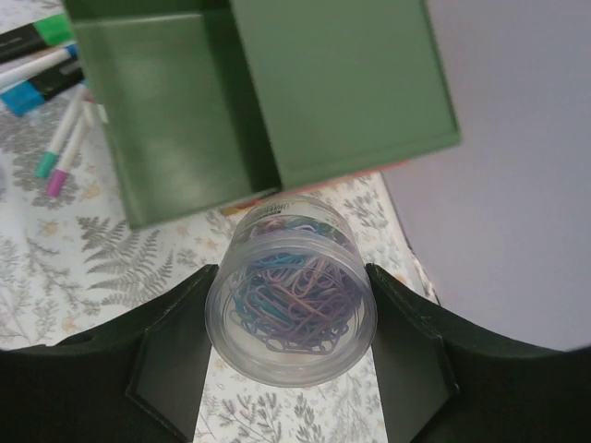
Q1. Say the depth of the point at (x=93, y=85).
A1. 290 millimeters

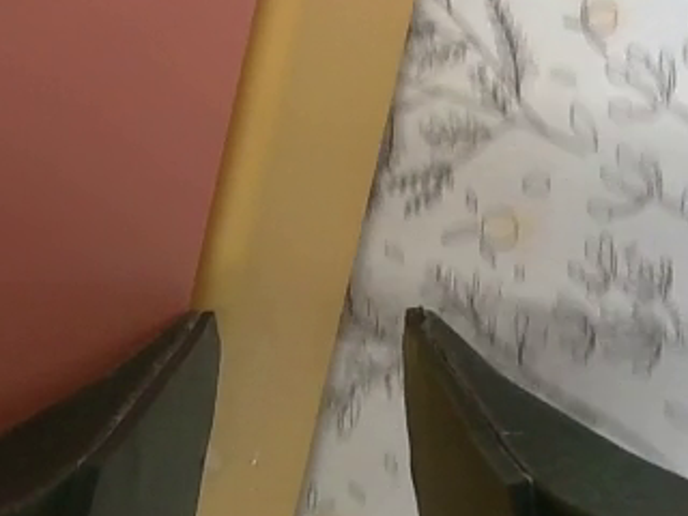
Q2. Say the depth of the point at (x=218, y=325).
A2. 156 millimeters

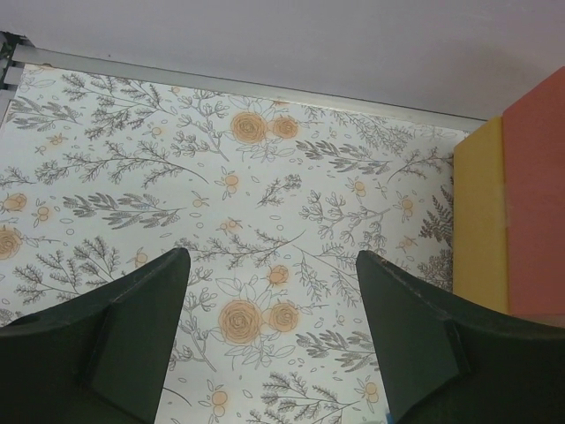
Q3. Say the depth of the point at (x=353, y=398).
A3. 315 millimeters

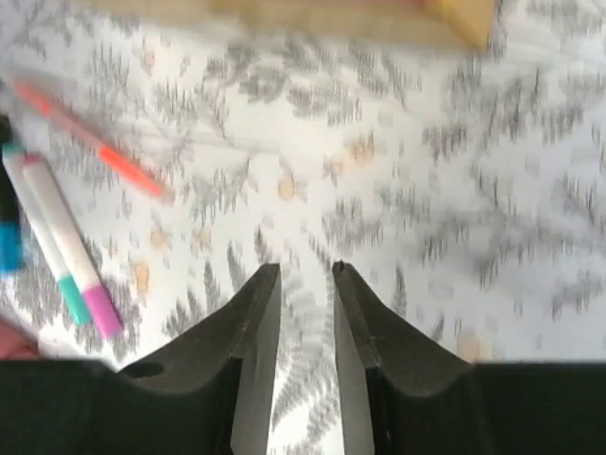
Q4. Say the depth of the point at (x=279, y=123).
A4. 238 millimeters

